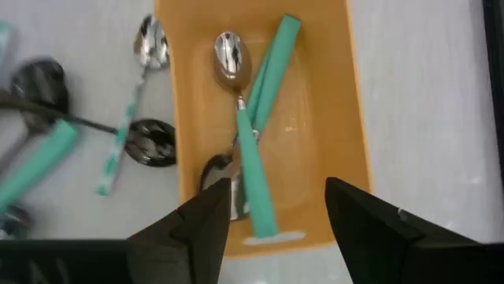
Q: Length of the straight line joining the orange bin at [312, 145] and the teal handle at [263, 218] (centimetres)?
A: 9.7 cm
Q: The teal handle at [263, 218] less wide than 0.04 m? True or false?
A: true
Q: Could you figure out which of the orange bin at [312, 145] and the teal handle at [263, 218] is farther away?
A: the orange bin
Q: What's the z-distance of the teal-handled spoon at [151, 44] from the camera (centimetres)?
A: 23.7 cm
